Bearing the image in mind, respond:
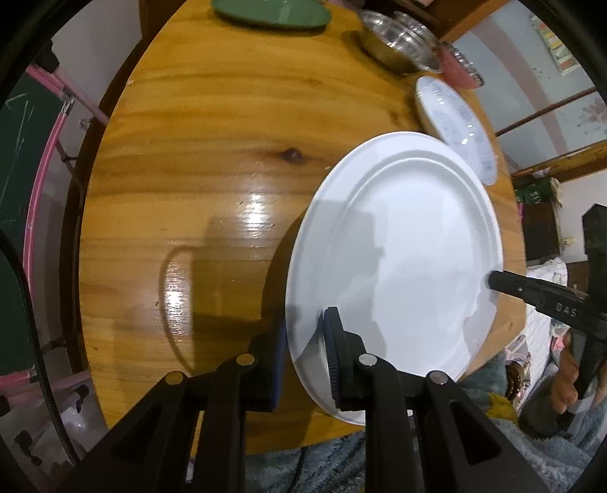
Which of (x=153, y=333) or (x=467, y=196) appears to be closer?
(x=153, y=333)

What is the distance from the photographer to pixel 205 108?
163mm

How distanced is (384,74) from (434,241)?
0.26 meters

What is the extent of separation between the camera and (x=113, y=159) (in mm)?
135

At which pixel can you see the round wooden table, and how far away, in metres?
[208,151], 0.162 metres

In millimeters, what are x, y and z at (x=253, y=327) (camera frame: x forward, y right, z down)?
(160, -35, 51)

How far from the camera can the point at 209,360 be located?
14.7cm

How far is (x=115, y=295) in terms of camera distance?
0.13m

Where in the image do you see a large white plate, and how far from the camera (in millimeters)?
[398, 265], 160 millimeters

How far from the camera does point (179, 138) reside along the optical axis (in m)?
0.15

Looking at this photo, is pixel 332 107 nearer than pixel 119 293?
No

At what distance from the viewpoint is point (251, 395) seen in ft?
0.21

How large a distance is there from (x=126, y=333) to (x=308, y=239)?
147 mm

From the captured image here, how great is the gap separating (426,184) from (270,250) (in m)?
0.13

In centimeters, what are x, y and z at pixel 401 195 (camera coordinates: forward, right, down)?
(15.4, 7.2, -4.5)

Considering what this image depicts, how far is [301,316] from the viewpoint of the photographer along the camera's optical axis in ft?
0.38

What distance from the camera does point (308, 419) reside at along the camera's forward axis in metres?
0.16

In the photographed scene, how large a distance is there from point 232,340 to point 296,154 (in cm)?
15.6

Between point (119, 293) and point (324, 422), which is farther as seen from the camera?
point (324, 422)
